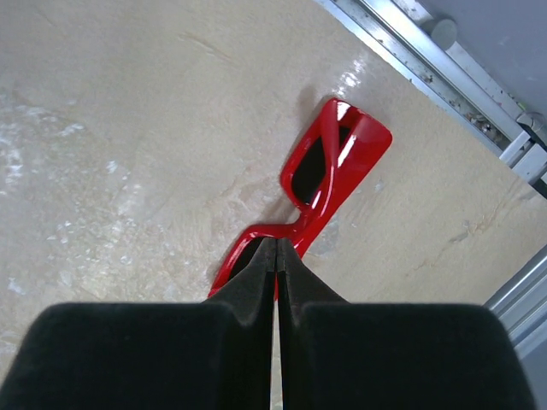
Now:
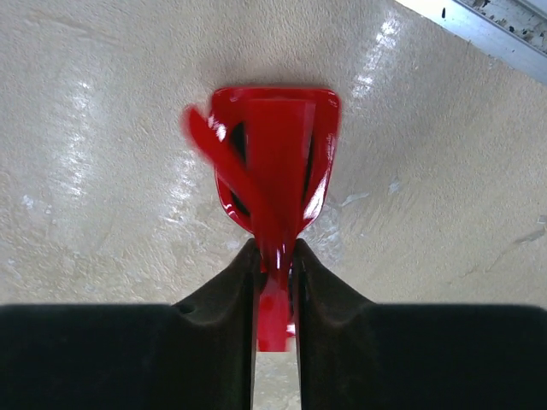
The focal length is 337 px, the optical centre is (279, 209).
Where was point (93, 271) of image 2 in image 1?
[136, 240]
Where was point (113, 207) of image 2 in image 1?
[179, 179]
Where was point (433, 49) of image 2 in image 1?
[409, 97]
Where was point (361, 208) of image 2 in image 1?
[355, 202]
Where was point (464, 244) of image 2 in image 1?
[418, 240]
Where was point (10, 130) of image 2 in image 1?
[129, 106]
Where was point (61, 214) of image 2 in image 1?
[133, 181]
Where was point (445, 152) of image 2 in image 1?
[411, 165]
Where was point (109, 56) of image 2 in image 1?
[221, 68]
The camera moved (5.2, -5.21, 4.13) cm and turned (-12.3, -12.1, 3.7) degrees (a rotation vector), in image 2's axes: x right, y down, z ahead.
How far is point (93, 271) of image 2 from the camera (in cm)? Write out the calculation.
In image 1: (136, 240)
Lens distortion: small
With the camera's turn undone = (136, 240) rotated by (12.3, 12.1, -3.7) degrees = (214, 174)
Parallax in x = 214 − 93 = 121 px
Pixels from centre = 214 − 279 = -65 px
Depth = (focal length × move right − pixels from centre × move ahead) / parallax = (337 × 5.2 − (-65) × 4.13) / 121 = (1752.4 − (-268.45)) / 121 = 2020.85 / 121 = 16.7 cm
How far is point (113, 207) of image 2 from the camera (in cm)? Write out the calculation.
In image 1: (179, 179)
Lens distortion: small
With the camera's turn undone = (179, 179) rotated by (12.3, 12.1, -3.7) degrees = (247, 110)
Parallax in x = 247 − 113 = 134 px
Pixels from centre = 247 − 279 = -32 px
Depth = (focal length × move right − pixels from centre × move ahead) / parallax = (337 × 5.2 − (-32) × 4.13) / 134 = (1752.4 − (-132.16)) / 134 = 1884.56 / 134 = 14.1 cm
